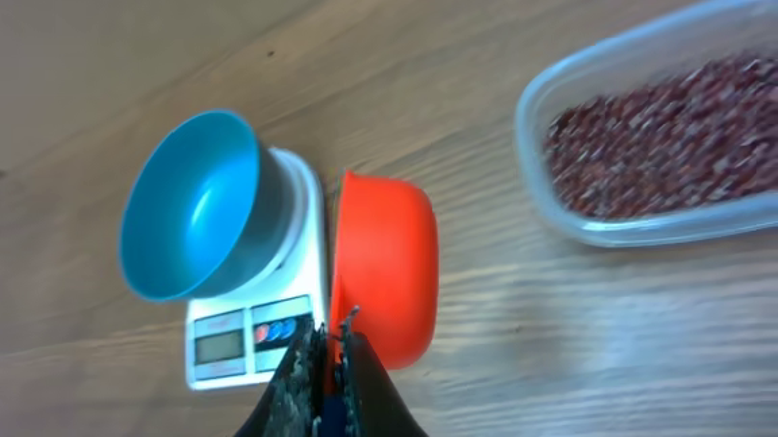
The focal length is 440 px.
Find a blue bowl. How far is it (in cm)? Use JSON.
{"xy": [208, 202], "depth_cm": 43.9}
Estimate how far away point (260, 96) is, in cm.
53.6
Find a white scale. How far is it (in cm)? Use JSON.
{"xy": [245, 321], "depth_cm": 38.7}
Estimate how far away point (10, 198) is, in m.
0.843
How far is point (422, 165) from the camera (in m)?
0.375
